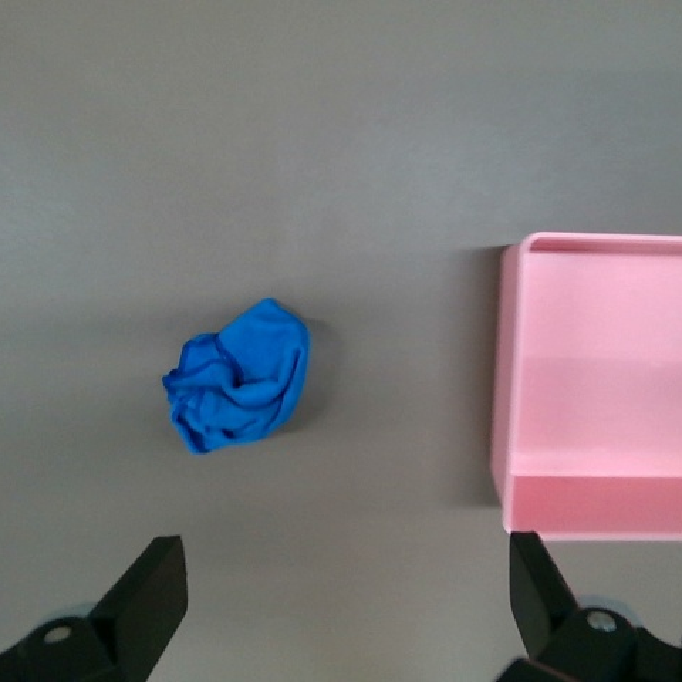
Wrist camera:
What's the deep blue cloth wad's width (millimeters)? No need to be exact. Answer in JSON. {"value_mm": 97}
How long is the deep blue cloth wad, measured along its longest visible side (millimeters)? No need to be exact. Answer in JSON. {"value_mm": 136}
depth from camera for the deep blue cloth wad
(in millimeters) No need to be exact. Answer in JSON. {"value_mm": 482}
